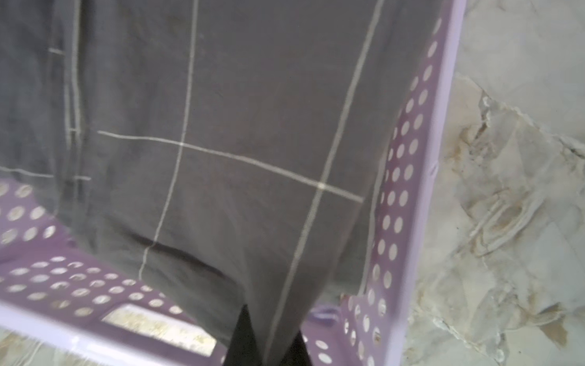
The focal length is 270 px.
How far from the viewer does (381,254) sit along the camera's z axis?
17.0 cm

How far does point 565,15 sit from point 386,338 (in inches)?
11.79

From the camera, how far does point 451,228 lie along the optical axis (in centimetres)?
23.1

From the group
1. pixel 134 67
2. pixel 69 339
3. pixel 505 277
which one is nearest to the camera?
pixel 134 67

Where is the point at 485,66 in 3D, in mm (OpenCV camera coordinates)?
(165, -95, 240)

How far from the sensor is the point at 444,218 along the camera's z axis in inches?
9.11

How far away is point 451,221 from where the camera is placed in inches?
9.11

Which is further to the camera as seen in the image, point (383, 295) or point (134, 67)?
point (383, 295)

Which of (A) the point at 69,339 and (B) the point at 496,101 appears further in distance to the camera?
(B) the point at 496,101

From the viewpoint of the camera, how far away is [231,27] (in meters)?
0.08

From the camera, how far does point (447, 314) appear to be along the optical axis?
22.7cm

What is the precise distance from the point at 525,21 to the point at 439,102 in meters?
0.18

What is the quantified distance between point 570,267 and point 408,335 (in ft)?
0.45

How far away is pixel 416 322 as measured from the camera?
0.23m

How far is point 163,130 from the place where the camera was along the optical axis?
9.2 cm

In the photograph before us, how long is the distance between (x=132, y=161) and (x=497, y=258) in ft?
0.88

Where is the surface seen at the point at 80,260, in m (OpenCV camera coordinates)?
(-0.167, 0.056, 0.197)

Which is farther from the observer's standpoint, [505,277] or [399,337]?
[505,277]

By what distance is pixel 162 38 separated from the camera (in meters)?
0.08

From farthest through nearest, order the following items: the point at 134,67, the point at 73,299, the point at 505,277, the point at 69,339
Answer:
the point at 505,277 → the point at 73,299 → the point at 69,339 → the point at 134,67

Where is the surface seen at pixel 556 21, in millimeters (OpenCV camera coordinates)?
(228, -132, 245)

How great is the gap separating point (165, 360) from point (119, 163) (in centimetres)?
9.9

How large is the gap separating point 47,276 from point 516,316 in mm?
345
